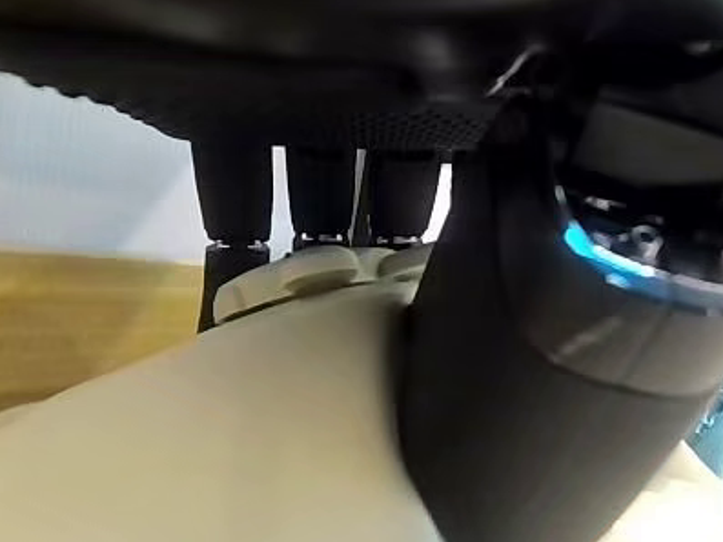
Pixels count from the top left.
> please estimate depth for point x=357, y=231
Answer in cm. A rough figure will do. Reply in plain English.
It's about 15 cm away.
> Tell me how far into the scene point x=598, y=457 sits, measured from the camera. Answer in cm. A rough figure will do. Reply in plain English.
Point x=598, y=457 sits about 6 cm away.
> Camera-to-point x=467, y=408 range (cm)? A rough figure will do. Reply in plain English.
Its depth is about 7 cm.
